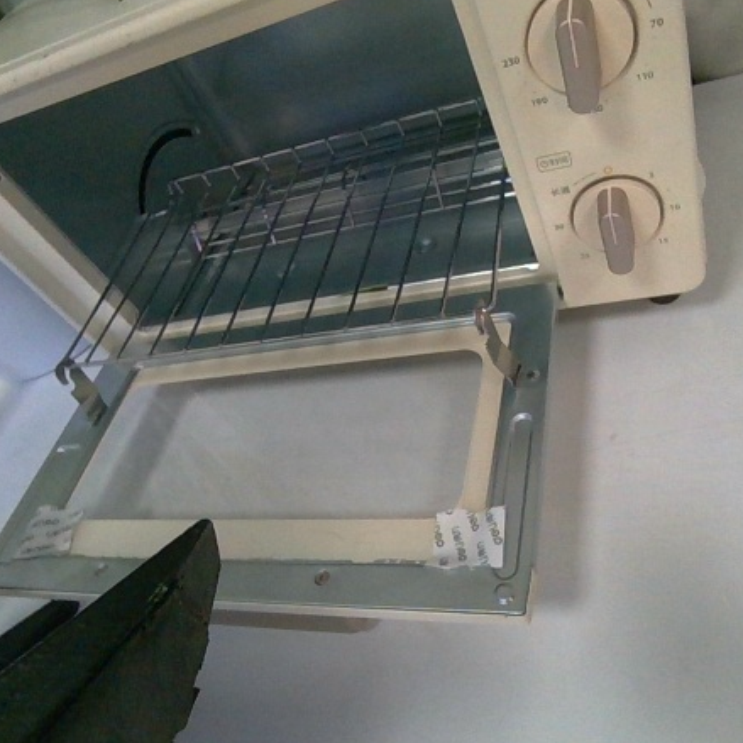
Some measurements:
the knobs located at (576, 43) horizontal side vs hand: right
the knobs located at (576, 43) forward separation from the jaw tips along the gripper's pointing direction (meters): 0.16
